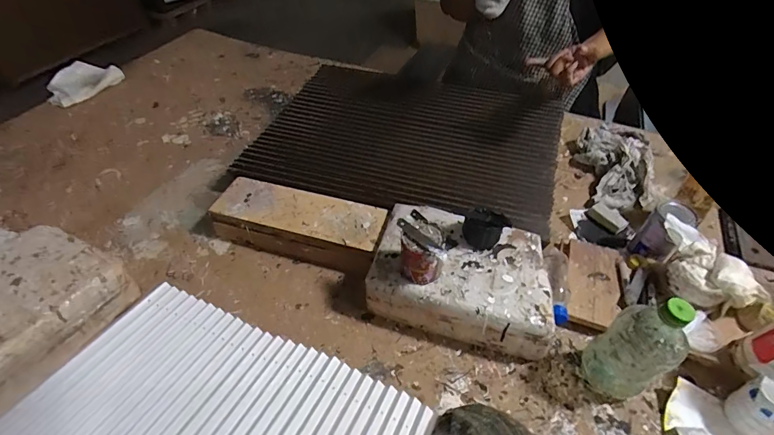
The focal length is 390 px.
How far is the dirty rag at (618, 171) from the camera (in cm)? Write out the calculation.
Opposite edges: (614, 124), (614, 207)
Physical span ≈ 17.5 cm
Apparent span = 207 − 124 = 83 px
Distance from the camera = focal length × physical span ÷ apparent span = 390 × 17.5 ÷ 83 = 82.2 cm
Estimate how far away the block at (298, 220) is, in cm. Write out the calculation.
Opposite edges: (213, 203), (377, 244)
Physical span ≈ 31.1 cm
Apparent span = √((377 − 213)² + (244 − 203)²) = 169 px
Distance from the camera = focal length × physical span ÷ apparent span = 390 × 31.1 ÷ 169 = 71.8 cm
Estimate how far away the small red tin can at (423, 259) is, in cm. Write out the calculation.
Opposite edges: (421, 223), (421, 285)
Physical span ≈ 9.0 cm
Apparent span = 285 − 223 = 62 px
Distance from the camera = focal length × physical span ÷ apparent span = 390 × 9.0 ÷ 62 = 56.6 cm
